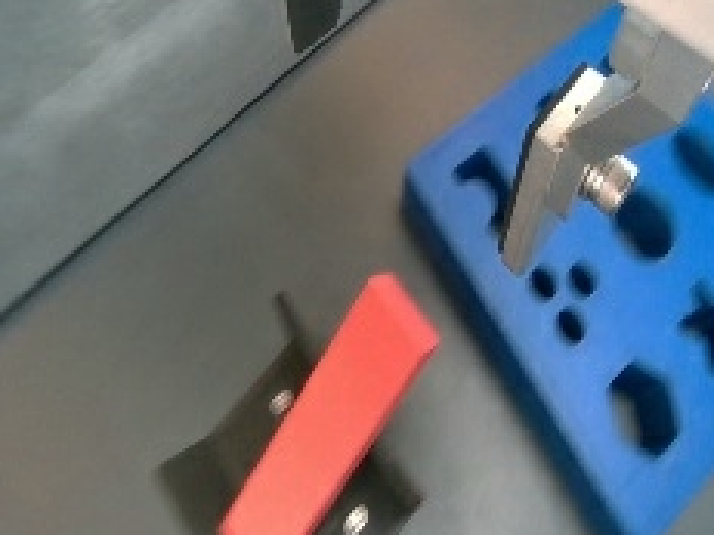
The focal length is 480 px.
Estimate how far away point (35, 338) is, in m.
0.348
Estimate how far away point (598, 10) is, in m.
0.473
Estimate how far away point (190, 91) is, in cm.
39.2
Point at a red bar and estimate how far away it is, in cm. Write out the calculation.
Pixel: (384, 341)
Edge pixels: (287, 415), (357, 461)
Apparent span = √((357 - 287)² + (461 - 415)²) = 84 px
Real span ≈ 4.4 cm
Distance from the camera = focal length · real span / apparent span = 480 · 4.4 / 84 = 25.1 cm
